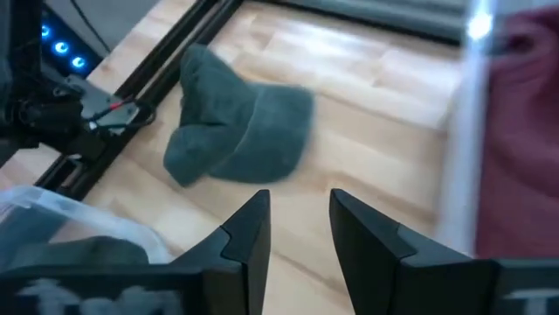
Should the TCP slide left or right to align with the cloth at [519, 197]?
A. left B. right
B
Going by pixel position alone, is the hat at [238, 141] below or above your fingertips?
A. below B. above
B
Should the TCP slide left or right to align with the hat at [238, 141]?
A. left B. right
A
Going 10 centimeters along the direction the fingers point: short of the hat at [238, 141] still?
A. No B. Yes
B
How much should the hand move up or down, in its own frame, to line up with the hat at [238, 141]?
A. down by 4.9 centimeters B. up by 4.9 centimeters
A
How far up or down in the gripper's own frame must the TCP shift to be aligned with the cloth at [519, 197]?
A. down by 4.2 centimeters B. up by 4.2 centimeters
A
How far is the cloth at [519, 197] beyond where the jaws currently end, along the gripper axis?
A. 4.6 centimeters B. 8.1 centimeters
B
